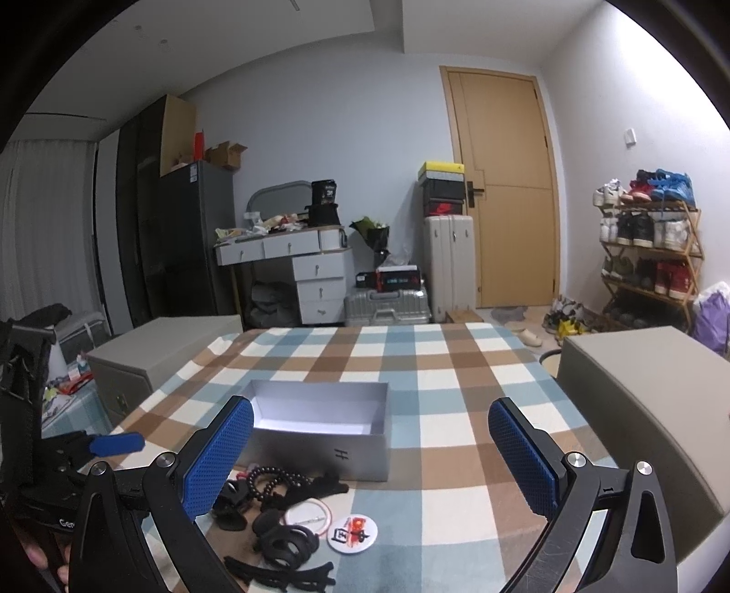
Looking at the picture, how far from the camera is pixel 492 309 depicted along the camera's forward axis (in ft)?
6.985

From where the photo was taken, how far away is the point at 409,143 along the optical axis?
1.851 m

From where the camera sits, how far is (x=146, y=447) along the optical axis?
0.263 meters

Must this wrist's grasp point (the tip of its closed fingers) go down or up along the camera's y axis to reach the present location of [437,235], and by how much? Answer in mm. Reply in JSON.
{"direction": "up", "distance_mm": 517}

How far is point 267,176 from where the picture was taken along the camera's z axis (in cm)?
201.1

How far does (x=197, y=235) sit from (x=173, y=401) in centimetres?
178.2

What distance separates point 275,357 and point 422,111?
7.090 feet

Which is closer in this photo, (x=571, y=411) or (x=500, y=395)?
(x=571, y=411)

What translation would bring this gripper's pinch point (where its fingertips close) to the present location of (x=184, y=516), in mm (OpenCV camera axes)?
(-46, 11, -87)

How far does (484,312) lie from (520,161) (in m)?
1.295

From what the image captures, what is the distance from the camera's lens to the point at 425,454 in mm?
274

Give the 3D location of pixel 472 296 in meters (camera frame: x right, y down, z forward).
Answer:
(0.620, -0.129, 1.666)

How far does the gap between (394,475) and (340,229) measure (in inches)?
67.18

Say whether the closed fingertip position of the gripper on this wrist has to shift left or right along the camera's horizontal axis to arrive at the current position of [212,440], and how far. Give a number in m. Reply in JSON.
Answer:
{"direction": "left", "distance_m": 0.053}

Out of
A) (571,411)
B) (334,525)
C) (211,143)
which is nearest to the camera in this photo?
(334,525)

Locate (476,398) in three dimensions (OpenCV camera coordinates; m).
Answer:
(0.145, 0.114, 0.363)

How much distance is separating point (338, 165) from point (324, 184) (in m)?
0.473

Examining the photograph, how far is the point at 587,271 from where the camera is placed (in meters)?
1.661

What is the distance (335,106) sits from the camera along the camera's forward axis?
1.796 m

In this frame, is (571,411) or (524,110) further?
(524,110)

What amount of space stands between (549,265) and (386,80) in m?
2.066

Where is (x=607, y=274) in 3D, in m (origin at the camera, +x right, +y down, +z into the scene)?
(1.265, -0.231, 1.117)

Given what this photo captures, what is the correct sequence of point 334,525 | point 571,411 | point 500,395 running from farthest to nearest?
point 500,395 > point 571,411 > point 334,525

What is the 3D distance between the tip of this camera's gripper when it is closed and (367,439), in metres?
0.125

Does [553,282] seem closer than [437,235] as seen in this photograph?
No

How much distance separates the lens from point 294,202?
1.997 m

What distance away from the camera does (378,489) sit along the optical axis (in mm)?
234
